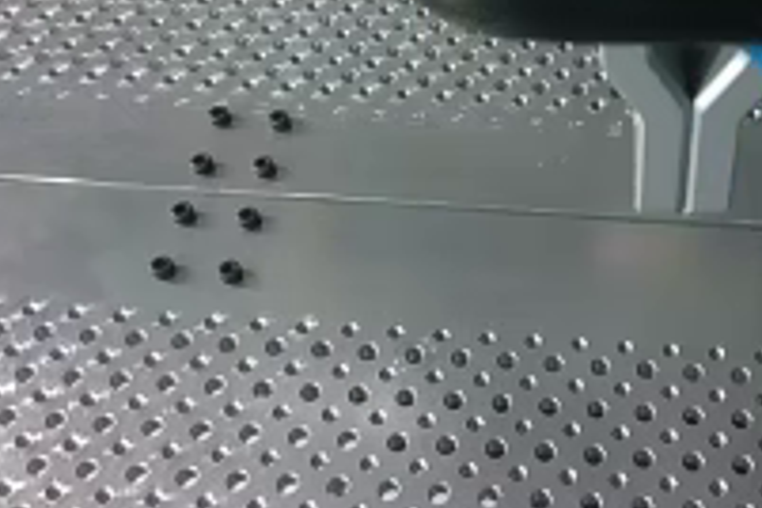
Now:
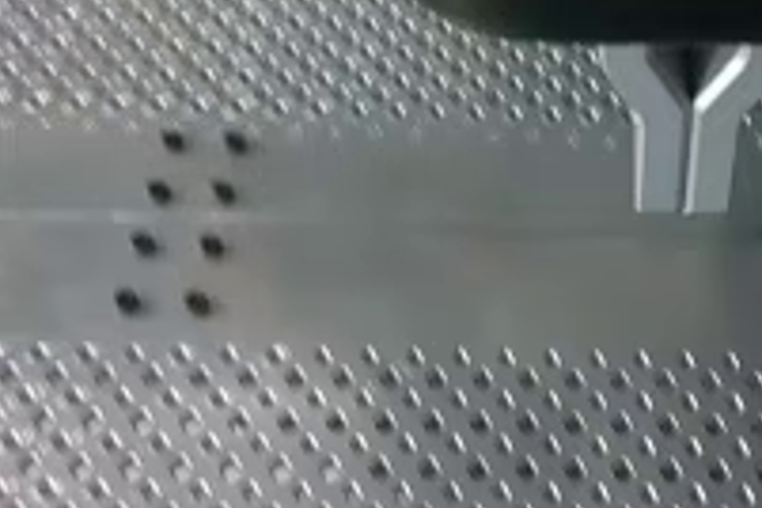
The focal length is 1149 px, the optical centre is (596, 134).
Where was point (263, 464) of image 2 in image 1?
[283, 432]
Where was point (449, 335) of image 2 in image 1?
[477, 316]
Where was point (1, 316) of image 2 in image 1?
[43, 276]
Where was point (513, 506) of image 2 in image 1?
[529, 487]
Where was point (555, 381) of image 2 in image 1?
[581, 366]
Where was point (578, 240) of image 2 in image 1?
[613, 229]
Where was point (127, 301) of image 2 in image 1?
[164, 268]
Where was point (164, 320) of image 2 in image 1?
[199, 287]
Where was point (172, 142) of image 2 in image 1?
[220, 118]
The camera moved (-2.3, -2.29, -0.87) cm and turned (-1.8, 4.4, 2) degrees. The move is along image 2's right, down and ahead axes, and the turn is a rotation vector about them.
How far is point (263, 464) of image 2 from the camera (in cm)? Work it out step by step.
In image 1: (283, 432)
Lens distortion: small
Corrected for the turn = (283, 432) rotated by (1.8, -4.4, -2) degrees = (199, 413)
Parallax in x = 199 - 263 = -64 px
Pixels from centre = 199 - 596 = -397 px
Depth = (focal length × move right - pixels from centre × move ahead) / parallax = (1149 × (-2.3) - (-397) × (-0.87)) / (-64) = (-2642.7 - 345.39) / (-64) = -2988.09 / (-64) = 46.7 cm
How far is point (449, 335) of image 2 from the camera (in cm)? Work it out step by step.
In image 1: (477, 316)
Lens distortion: small
Corrected for the turn = (477, 316) rotated by (1.8, -4.4, -2) degrees = (394, 287)
Parallax in x = 394 - 449 = -55 px
Pixels from centre = 394 - 596 = -202 px
Depth = (focal length × move right - pixels from centre × move ahead) / parallax = (1149 × (-2.3) - (-202) × (-0.87)) / (-55) = (-2642.7 - 175.74) / (-55) = -2818.44 / (-55) = 51.2 cm
